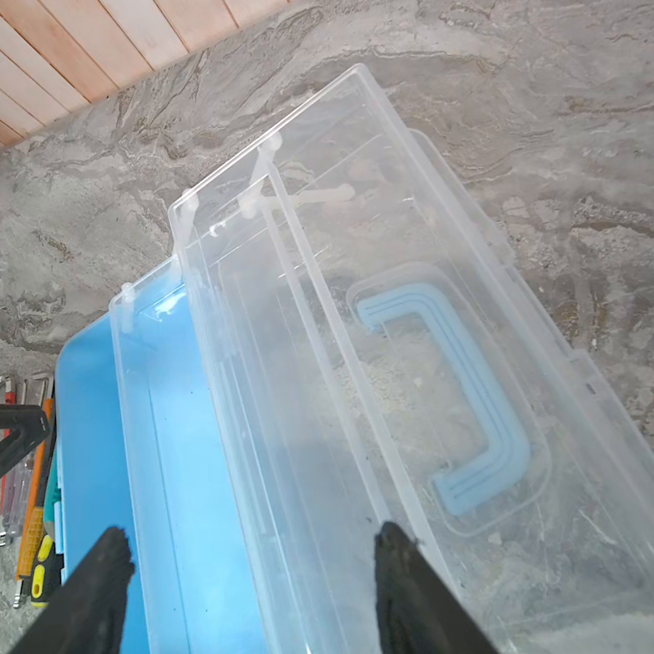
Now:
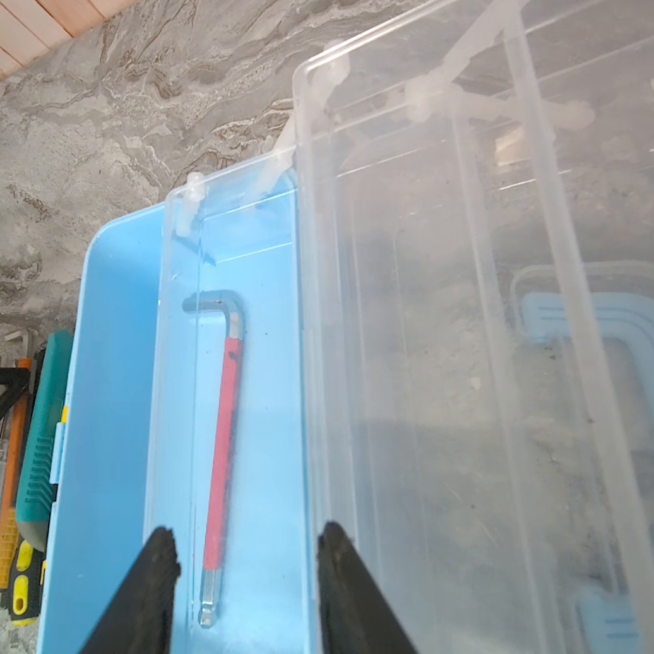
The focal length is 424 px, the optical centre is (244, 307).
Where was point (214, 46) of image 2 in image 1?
[214, 118]
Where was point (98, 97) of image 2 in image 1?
[114, 156]
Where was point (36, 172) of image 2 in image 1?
[60, 219]
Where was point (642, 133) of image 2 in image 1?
[528, 195]
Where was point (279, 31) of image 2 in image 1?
[267, 108]
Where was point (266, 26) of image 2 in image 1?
[256, 104]
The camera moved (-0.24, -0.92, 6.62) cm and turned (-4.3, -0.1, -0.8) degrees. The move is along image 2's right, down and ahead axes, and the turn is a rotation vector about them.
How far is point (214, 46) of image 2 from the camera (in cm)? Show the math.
Same point in image 1: (214, 118)
Lens distortion: small, but non-square pixels can throw off triangulation
Depth by eye ~ 37.8 cm
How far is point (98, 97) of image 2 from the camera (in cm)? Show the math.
Same point in image 1: (114, 156)
Lens distortion: small, but non-square pixels can throw off triangulation
Depth by eye ~ 46.3 cm
